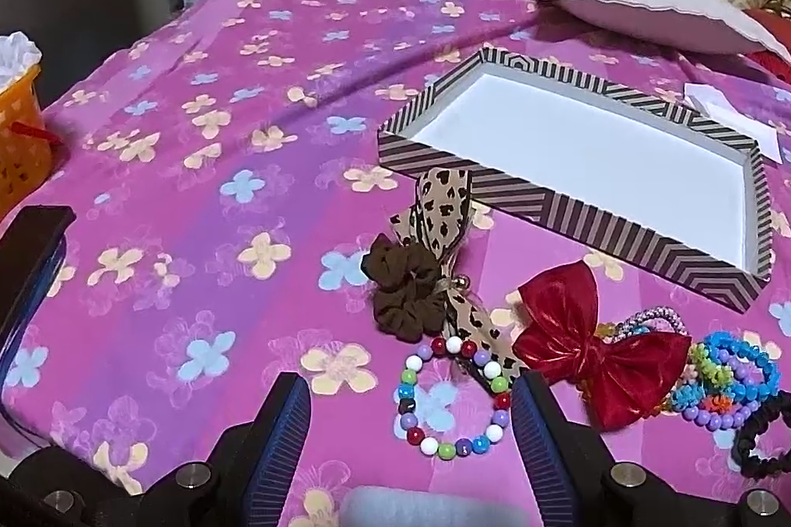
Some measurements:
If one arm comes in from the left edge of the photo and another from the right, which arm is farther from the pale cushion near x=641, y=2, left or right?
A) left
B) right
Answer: A) left
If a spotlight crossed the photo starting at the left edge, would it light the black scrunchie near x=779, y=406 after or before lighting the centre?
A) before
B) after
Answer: B) after
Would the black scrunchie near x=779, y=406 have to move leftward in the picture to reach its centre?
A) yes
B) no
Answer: A) yes
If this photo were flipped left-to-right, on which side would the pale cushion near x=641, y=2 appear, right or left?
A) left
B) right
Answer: A) left
